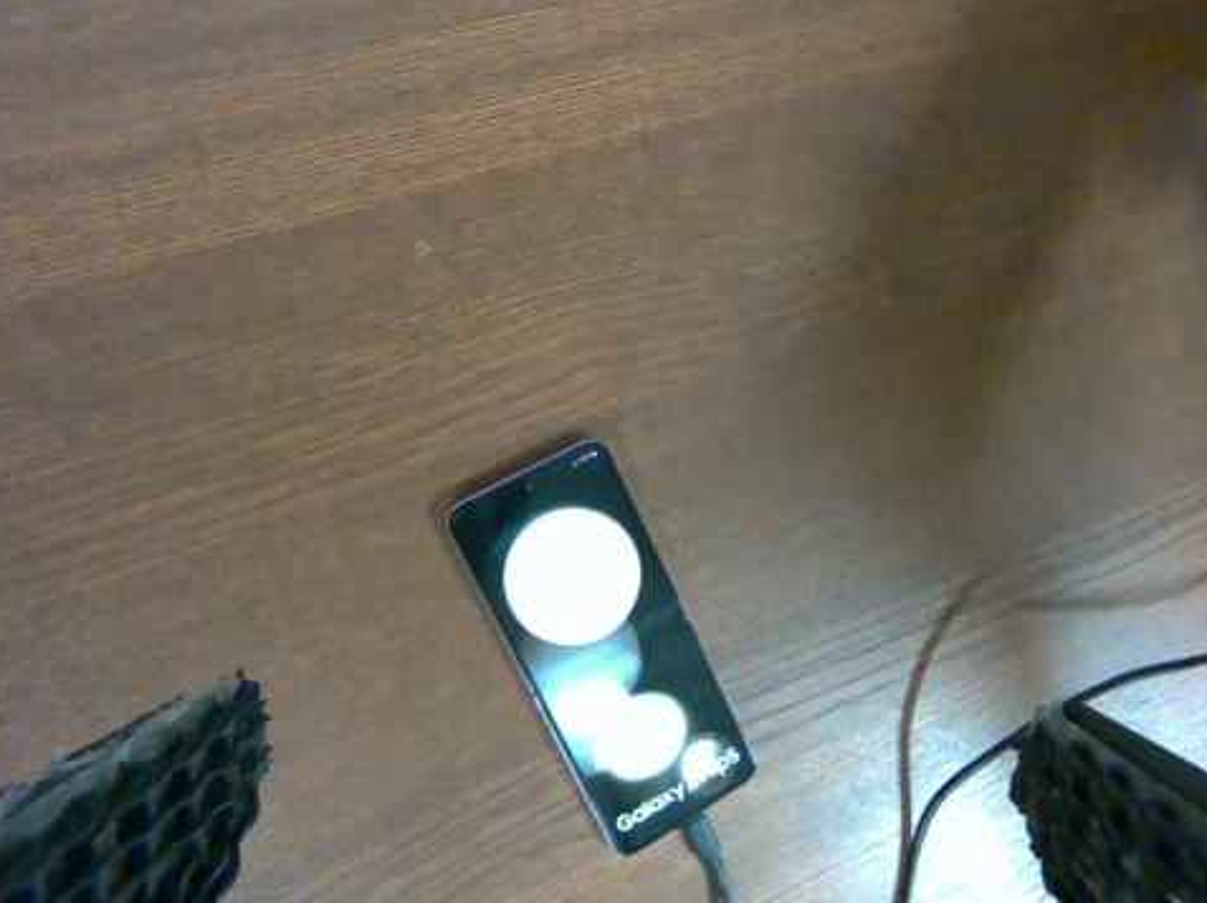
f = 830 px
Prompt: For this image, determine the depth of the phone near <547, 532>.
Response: 332mm

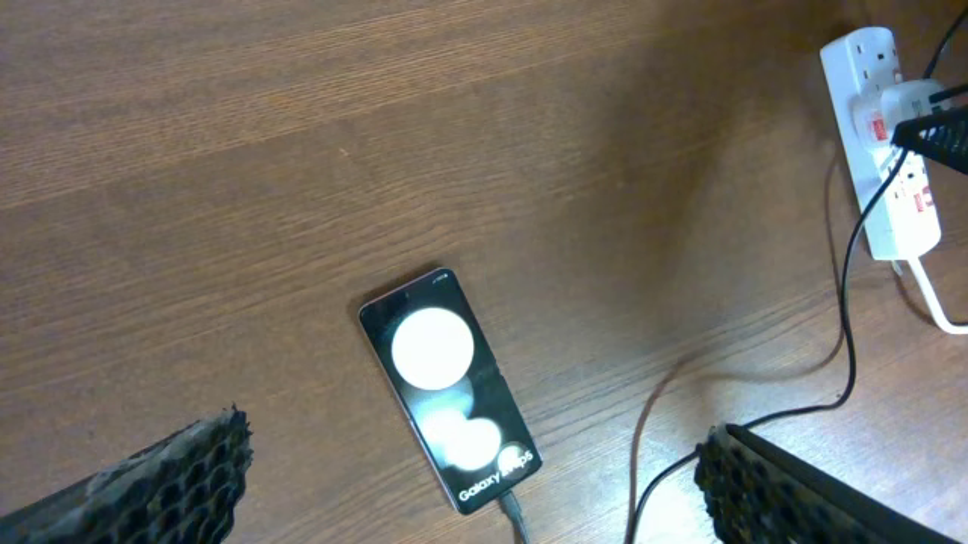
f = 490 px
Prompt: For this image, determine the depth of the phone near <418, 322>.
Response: 332mm

